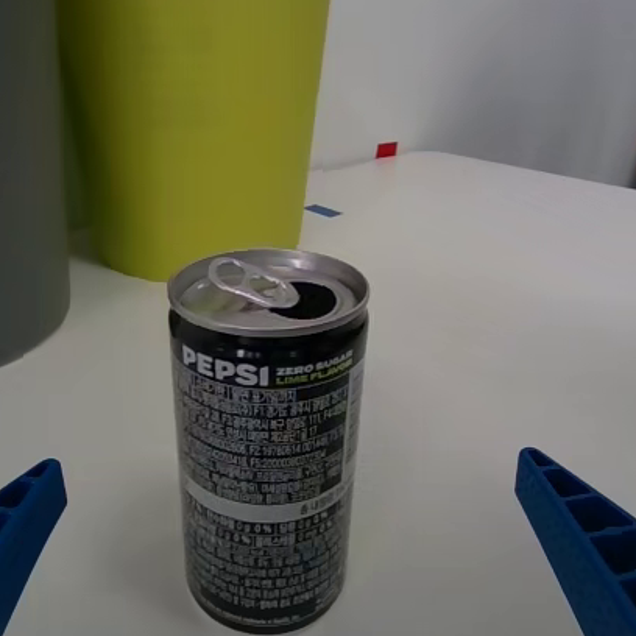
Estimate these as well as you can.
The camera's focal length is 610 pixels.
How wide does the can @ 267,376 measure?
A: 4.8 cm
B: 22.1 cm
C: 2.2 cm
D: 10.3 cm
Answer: A: 4.8 cm
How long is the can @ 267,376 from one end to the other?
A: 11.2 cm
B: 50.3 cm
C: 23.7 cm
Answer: A: 11.2 cm
